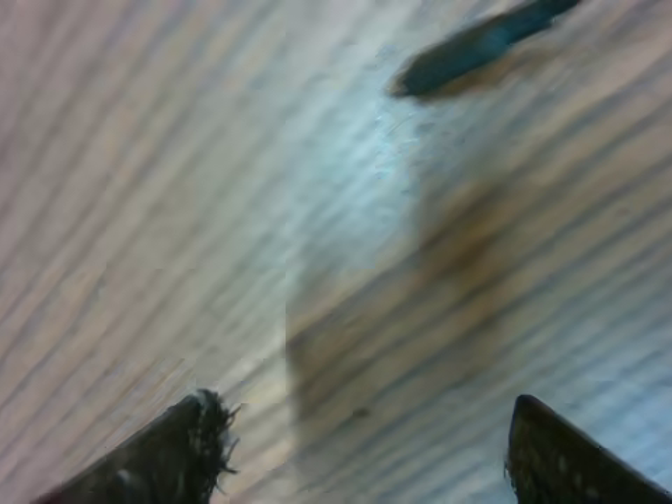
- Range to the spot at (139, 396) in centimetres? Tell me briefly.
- Depth: 15.2 centimetres.
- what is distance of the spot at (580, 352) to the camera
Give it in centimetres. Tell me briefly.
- Looks like 11.4 centimetres.
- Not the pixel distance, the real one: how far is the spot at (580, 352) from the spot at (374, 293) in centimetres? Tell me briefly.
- They're about 5.6 centimetres apart.
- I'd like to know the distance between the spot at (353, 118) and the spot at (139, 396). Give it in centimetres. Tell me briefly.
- Approximately 11.1 centimetres.
